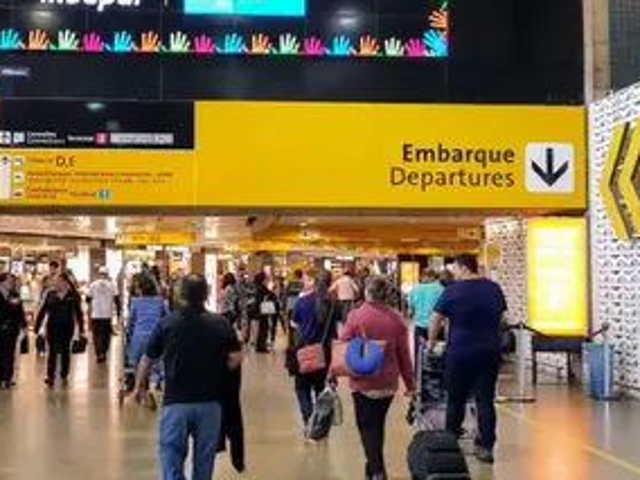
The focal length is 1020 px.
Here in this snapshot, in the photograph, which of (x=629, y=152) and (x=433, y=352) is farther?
(x=629, y=152)

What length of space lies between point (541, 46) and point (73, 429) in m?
8.37

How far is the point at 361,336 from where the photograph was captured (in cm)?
669

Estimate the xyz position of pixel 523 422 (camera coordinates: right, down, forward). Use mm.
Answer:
(1988, 1779, 9939)

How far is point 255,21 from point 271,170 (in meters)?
2.04

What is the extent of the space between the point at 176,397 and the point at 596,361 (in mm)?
7642

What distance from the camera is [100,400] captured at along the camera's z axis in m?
11.4

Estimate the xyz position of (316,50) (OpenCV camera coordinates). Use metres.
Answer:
(-0.04, -2.57, 13.79)

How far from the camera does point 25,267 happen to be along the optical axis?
1012 inches

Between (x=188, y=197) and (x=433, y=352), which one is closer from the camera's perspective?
(x=433, y=352)

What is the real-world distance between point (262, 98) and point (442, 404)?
6839 mm

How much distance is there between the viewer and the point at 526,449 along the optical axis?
329 inches

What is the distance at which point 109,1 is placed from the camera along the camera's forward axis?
1368 centimetres

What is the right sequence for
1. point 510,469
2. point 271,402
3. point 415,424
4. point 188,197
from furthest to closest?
point 188,197 → point 271,402 → point 415,424 → point 510,469

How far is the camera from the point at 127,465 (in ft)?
24.9

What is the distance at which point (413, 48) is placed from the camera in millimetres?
13852

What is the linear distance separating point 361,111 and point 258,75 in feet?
4.86

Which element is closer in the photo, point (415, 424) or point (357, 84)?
point (415, 424)

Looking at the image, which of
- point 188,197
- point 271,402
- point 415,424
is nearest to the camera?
point 415,424

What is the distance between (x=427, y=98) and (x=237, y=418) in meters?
8.32

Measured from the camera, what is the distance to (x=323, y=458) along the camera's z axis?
793cm

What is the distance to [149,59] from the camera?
1371 centimetres

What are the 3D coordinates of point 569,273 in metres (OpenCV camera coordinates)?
(3.21, 0.44, 13.13)
